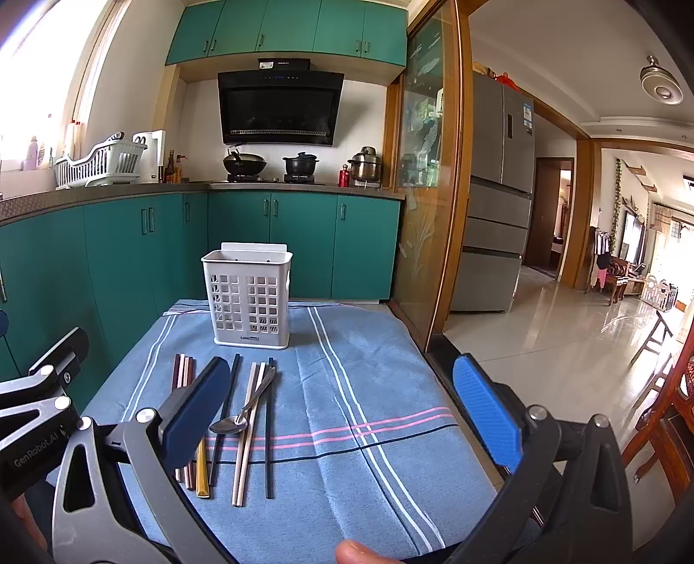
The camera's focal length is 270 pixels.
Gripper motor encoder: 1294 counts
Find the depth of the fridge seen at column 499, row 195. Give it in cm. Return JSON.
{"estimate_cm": 162.3}
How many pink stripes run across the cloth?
There are two pink stripes on the cloth.
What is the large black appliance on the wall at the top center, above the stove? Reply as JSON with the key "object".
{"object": "range hood"}
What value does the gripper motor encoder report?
The gripper motor encoder reports 1294 counts.
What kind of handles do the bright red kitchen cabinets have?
The cabinets are green, not red.
